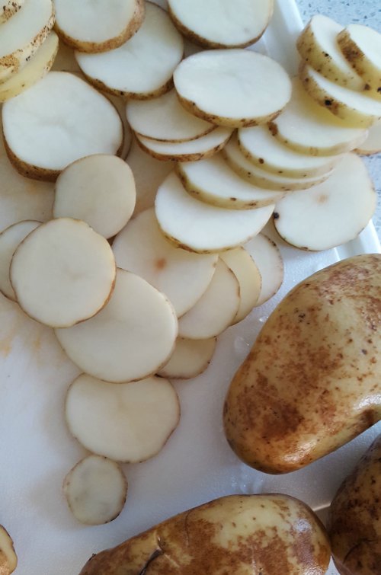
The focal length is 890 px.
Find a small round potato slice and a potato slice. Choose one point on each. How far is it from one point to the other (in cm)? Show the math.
Small round potato slice: pixel (123, 416), depth ~ 46.0 cm
Potato slice: pixel (124, 333), depth ~ 45.1 cm
Difference across the image ~ 4.3 cm
Depth difference = 46.0 - 45.1 = 0.9 cm
Distance = sqrt(difference across the image**2 + depth difference**2) = sqrt(4.3**2 + 0.9**2) = 4.4 cm
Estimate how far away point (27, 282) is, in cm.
44.1
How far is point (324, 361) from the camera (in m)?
0.425
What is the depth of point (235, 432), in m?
0.444
